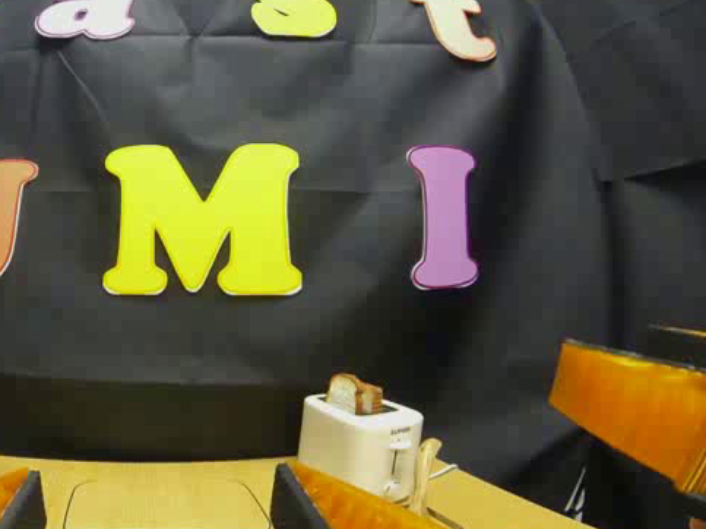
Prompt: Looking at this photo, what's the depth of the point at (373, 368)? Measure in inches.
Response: 29.4in, roughly.

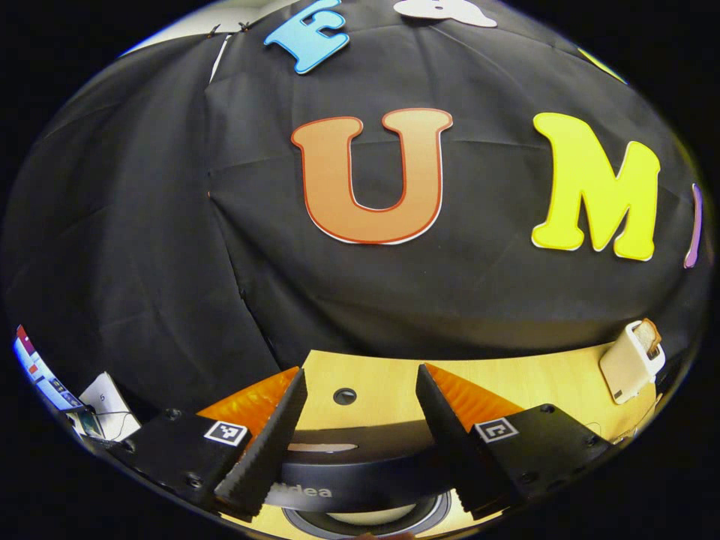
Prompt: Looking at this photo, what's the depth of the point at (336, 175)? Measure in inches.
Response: 15.8in, roughly.

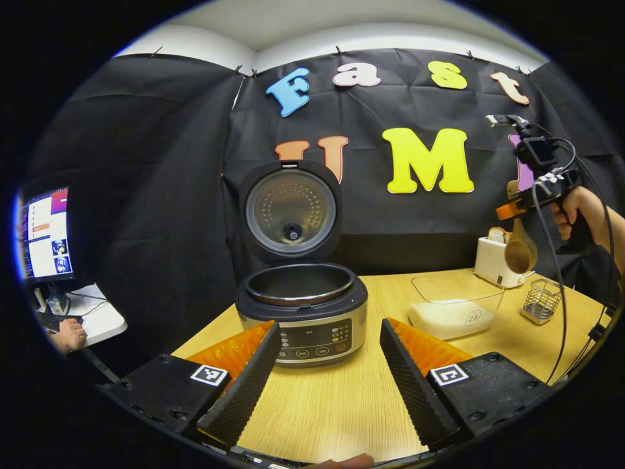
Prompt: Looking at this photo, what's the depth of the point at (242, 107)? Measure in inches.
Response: 32.8in, roughly.

